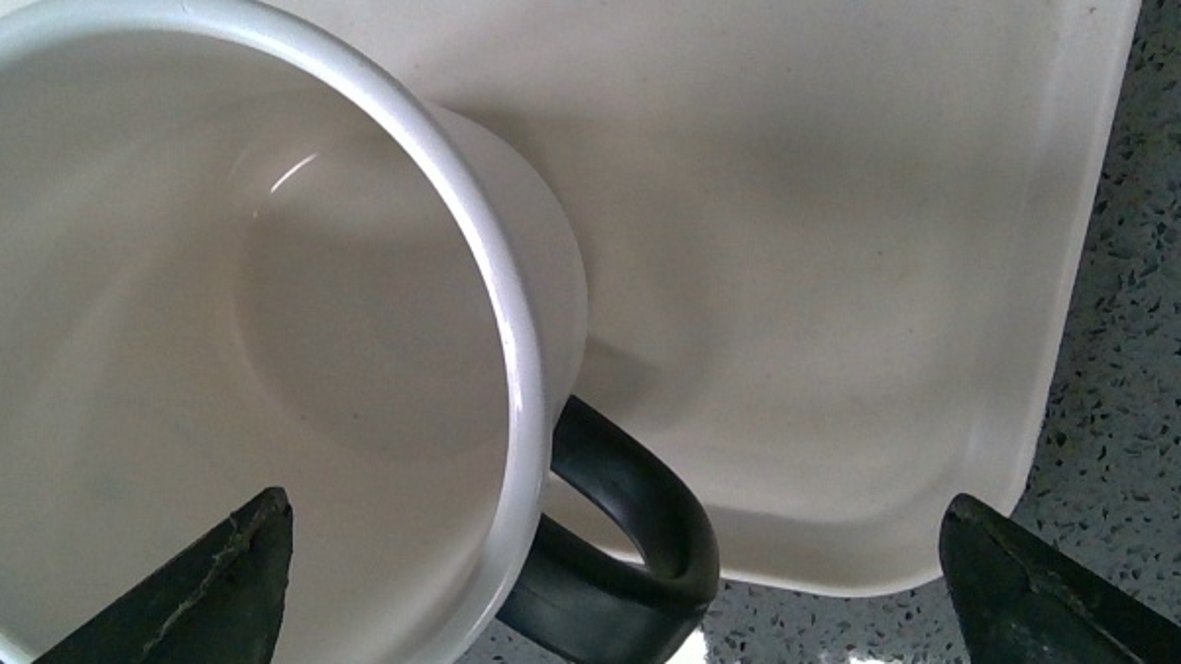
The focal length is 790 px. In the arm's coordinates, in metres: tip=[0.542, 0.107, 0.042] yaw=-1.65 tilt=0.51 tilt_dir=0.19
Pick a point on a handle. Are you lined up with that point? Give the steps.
Handle: pixel (616, 615)
Where the gripper would land: (629, 453)
Error right in the picture: about 0.000 m
Error up in the picture: about -0.015 m
Picture right, in the arm's axes = (cos(yaw), sin(yaw)) = (cos(-1.65), sin(-1.65)) = (-0.079, -0.997)
Picture up, in the arm's axes = (-sin(yaw), cos(yaw)) = (0.997, -0.079)
Move = error right * picture right + error up * picture up = 0.000 * (-0.079, -0.997) + (-0.015) * (0.997, -0.079) = (-0.015, 0.001) m
Goal = tip + move = (0.542, 0.107) + (-0.015, 0.001) = (0.527, 0.108) m
Length of the move = sqrt((-0.015)^2 + 0.001^2) = 0.015 m
Lined up (within 0.02 m)? 0.015 < 0.02, so yes
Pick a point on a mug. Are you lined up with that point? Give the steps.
Mug: pixel (226, 270)
Where the gripper would land: (629, 453)
Error right in the picture: about -0.092 m
Error up in the picture: about 0.034 m
Picture right, in the arm's axes = (cos(yaw), sin(yaw)) = (cos(-1.65), sin(-1.65)) = (-0.079, -0.997)
Picture up, in the arm's axes = (-sin(yaw), cos(yaw)) = (0.997, -0.079)
Move = error right * picture right + error up * picture up = -0.092 * (-0.079, -0.997) + 0.034 * (0.997, -0.079) = (0.041, 0.089) m
Goal = tip + move = (0.542, 0.107) + (0.041, 0.089) = (0.583, 0.196) m
Length of the move = sqrt(0.041^2 + 0.089^2) = 0.098 m
Lined up (within 0.02 m)? 0.098 >= 0.02, so no
